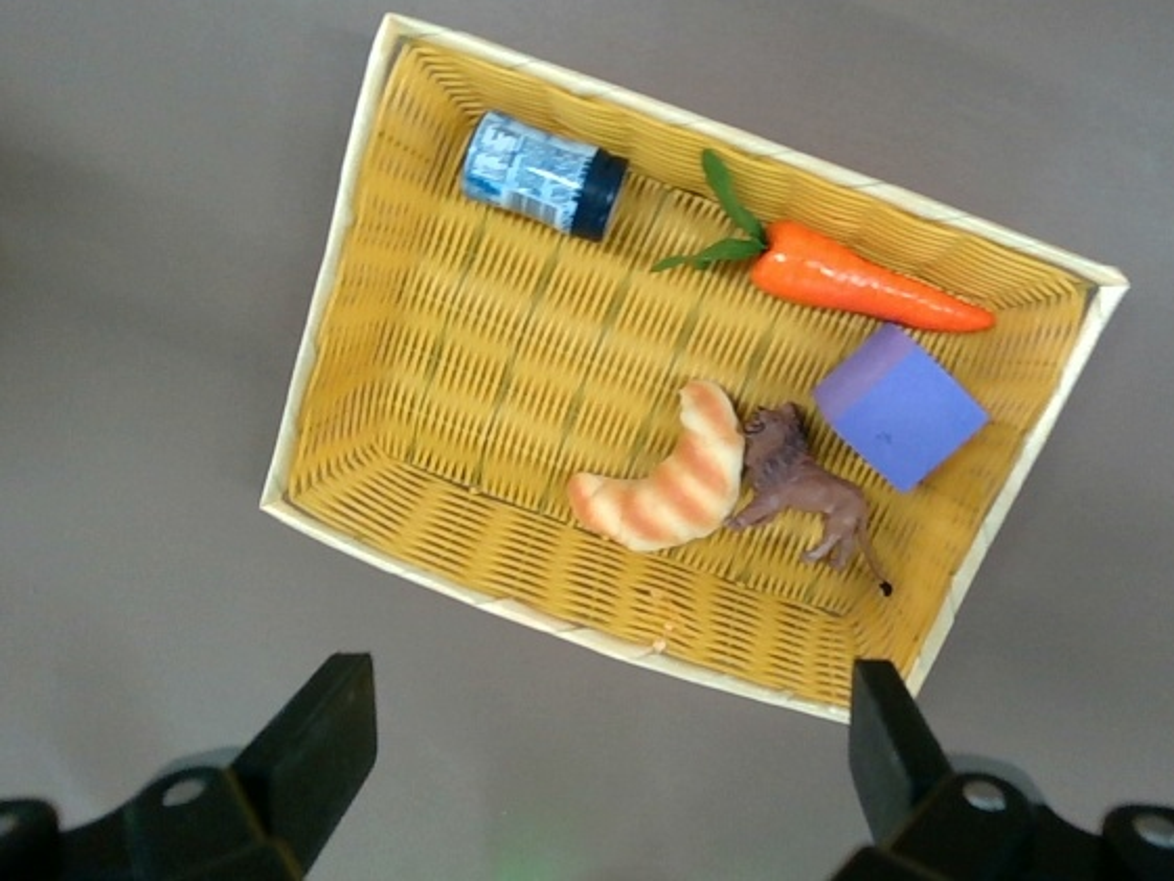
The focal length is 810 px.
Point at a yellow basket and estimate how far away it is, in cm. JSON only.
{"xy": [490, 356], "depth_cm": 48.6}
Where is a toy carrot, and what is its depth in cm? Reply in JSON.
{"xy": [806, 268], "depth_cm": 43.1}
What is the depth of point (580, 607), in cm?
46.9
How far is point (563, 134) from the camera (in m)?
0.438
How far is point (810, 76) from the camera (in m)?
0.444
